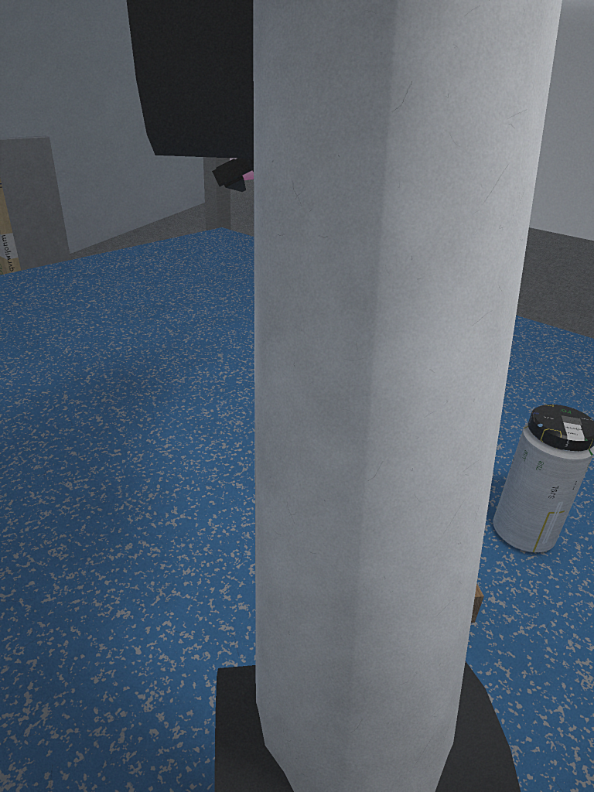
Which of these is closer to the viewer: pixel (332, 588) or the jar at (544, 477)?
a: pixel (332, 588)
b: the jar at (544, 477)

a

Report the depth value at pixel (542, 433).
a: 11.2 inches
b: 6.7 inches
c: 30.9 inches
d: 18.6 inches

d

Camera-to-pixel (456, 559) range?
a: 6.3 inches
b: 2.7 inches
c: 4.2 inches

a

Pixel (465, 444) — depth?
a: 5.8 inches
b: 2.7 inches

a

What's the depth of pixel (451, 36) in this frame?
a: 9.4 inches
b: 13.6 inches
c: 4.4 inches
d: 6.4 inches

c

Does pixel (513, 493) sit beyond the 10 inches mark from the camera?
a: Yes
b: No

a

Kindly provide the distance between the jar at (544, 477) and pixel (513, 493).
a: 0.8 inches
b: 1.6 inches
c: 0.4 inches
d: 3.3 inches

b

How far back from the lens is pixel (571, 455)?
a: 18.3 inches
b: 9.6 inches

a

